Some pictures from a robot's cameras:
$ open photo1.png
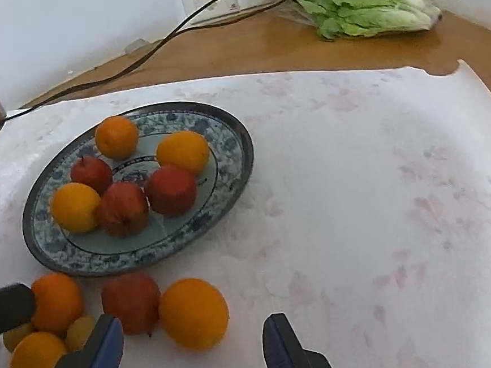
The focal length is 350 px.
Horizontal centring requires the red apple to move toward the right.
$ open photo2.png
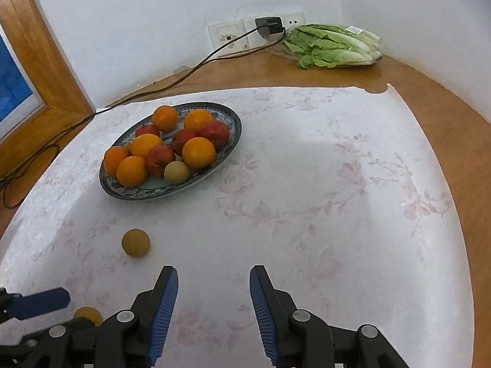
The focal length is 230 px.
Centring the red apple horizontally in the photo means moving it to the right.
